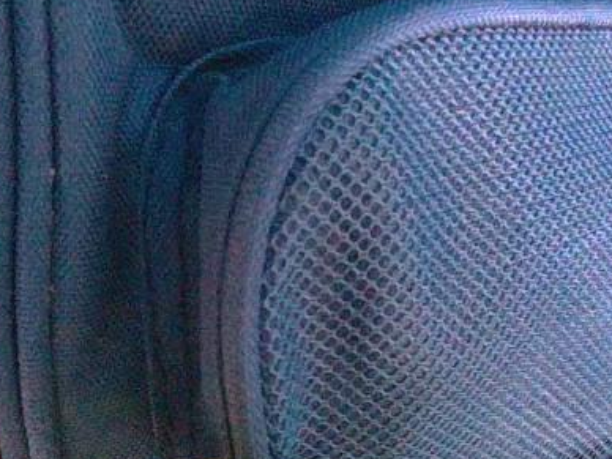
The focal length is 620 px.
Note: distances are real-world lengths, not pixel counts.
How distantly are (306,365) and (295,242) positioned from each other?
1.8cm

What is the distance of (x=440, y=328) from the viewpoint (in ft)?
0.315

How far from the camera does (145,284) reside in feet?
0.334

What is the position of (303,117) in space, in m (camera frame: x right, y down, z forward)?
(0.000, -0.015, 0.082)

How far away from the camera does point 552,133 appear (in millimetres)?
105

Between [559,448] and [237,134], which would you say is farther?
[559,448]

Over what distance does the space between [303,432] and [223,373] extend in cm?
1.6

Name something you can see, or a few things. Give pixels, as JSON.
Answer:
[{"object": "mesh pocket", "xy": [491, 246]}]

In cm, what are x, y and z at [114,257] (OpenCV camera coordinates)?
(-3.1, 0.5, 9.8)

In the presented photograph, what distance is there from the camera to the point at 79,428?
0.100 meters

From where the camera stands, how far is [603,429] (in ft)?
0.416

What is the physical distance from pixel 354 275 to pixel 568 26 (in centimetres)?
5.7

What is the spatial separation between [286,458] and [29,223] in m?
0.051

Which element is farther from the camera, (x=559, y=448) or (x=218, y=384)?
(x=559, y=448)

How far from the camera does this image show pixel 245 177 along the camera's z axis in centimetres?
8.3

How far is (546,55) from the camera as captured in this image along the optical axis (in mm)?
103

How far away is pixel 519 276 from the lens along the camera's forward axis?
0.344ft
